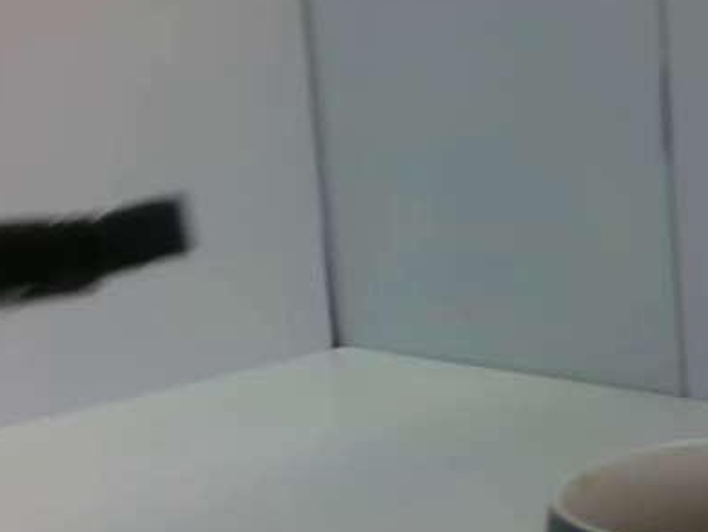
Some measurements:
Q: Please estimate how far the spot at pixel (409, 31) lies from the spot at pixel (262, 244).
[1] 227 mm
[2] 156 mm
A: 1
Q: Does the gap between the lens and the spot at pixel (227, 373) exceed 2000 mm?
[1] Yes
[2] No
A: 2
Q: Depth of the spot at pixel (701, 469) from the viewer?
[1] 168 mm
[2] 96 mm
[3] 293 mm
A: 3
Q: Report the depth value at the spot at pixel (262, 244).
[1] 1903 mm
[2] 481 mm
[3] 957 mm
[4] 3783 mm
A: 3
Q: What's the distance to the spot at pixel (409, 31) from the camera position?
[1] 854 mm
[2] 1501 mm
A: 1
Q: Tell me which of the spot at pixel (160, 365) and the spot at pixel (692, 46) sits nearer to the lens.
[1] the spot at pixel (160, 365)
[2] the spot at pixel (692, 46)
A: 2
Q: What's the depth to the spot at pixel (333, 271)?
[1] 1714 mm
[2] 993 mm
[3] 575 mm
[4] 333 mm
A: 2
